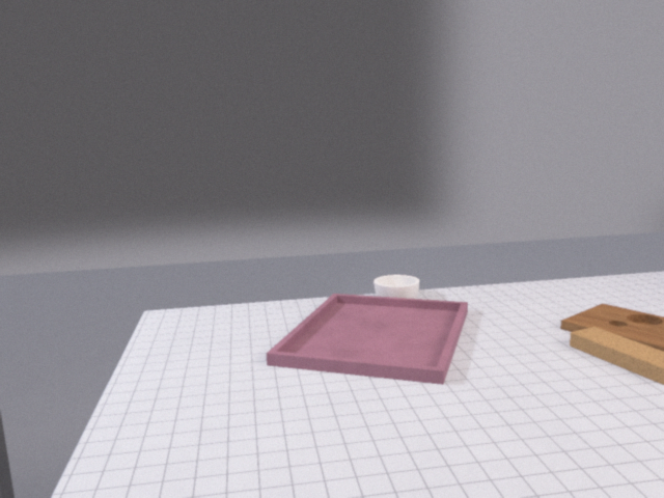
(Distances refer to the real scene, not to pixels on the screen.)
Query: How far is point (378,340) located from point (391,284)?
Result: 7.8 in.
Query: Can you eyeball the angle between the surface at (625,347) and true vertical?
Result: 89°.
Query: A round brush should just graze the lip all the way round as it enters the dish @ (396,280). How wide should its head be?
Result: 2.2 in.
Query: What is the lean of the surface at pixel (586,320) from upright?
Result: 90°.
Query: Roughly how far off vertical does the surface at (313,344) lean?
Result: 90°.
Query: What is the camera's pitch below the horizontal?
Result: 12°.
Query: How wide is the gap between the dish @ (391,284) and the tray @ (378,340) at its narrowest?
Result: 0.2 in.
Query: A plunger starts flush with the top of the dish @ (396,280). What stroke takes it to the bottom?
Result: 0.8 in.
